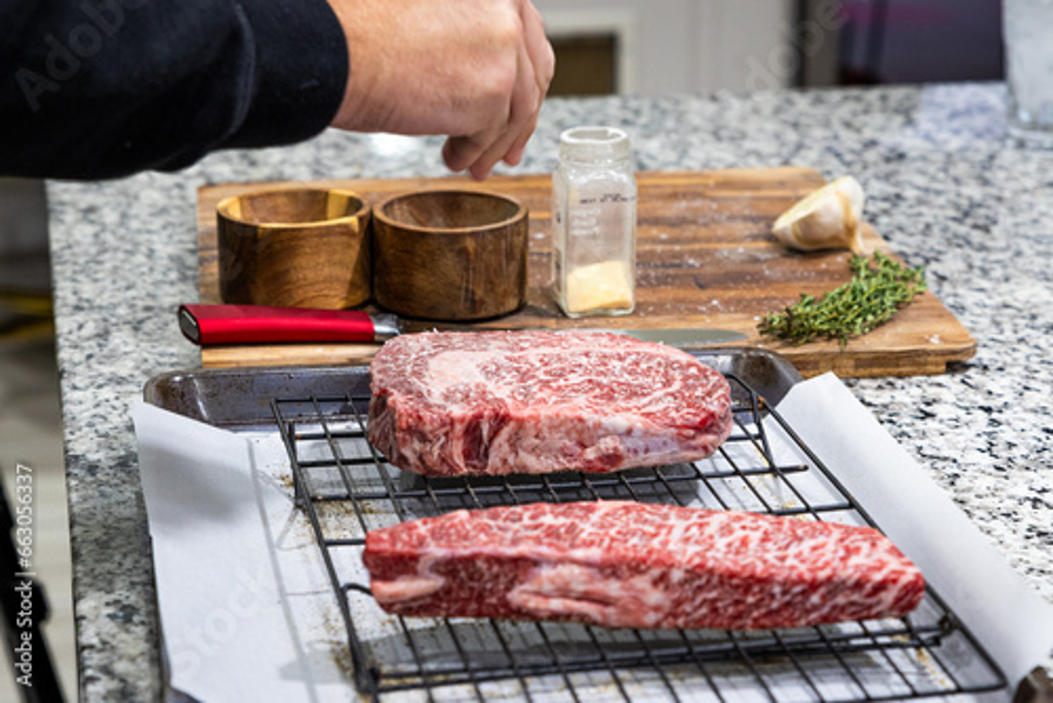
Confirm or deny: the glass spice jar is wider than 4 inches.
no
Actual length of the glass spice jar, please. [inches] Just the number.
4.3
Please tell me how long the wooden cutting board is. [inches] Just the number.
18.4
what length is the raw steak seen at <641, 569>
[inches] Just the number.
9.3
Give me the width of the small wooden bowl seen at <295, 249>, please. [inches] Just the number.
3.4
